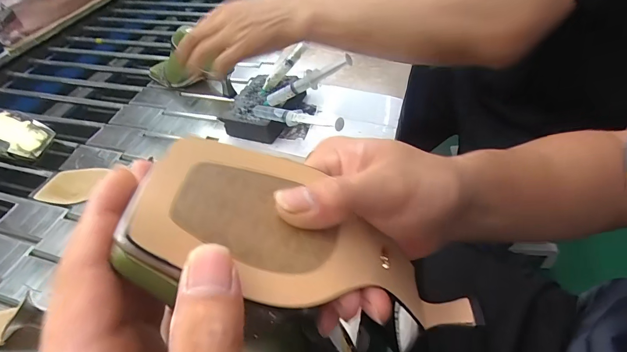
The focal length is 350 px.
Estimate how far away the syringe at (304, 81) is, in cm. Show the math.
Edges: (266, 105), (350, 56)
Real span: about 13.0 cm
Span in pixels = sqrt((350 - 266)^2 + (105 - 56)^2) = 97 px
Distance from the camera = focal length * real span / span in pixels = 350 * 13.0 / 97 = 46.9 cm
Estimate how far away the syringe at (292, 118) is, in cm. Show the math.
Edges: (252, 112), (344, 124)
Real span: about 12.0 cm
Span in pixels = sqrt((344 - 252)^2 + (124 - 112)^2) = 93 px
Distance from the camera = focal length * real span / span in pixels = 350 * 12.0 / 93 = 45.2 cm
